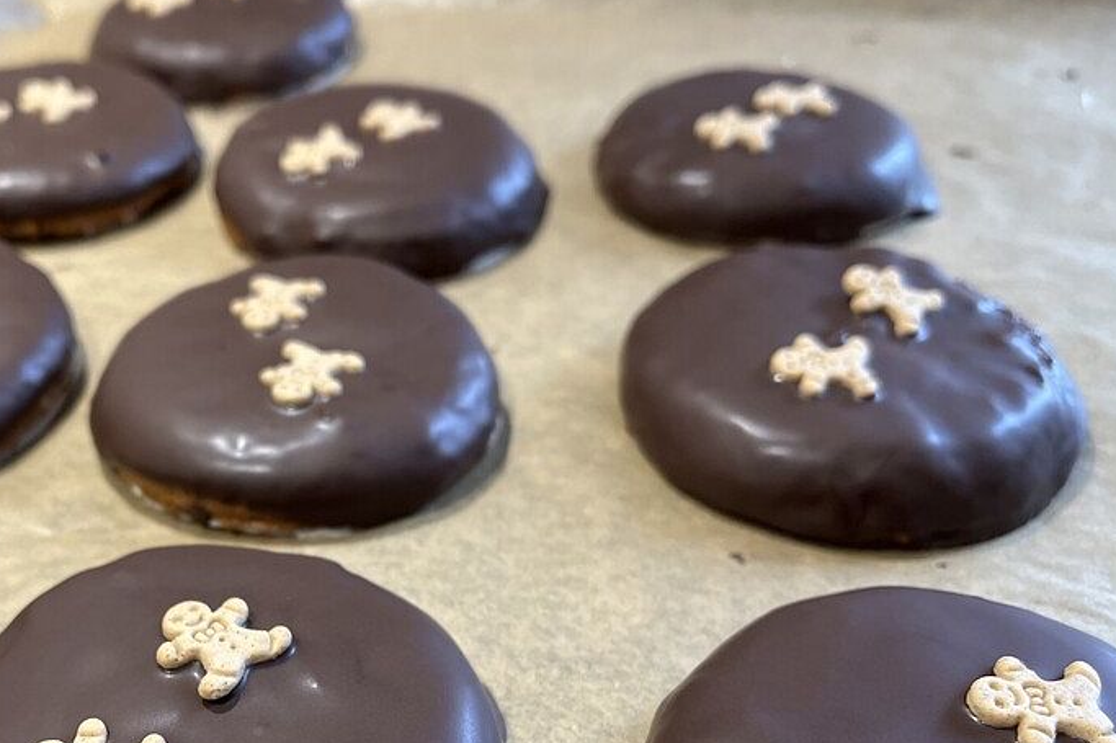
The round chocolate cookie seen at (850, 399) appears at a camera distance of 28.8 centimeters.
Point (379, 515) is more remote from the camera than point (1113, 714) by 5.3 centimeters.
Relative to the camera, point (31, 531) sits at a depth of 29.9 centimeters.
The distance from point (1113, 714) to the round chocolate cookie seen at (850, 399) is 6.5 centimeters.
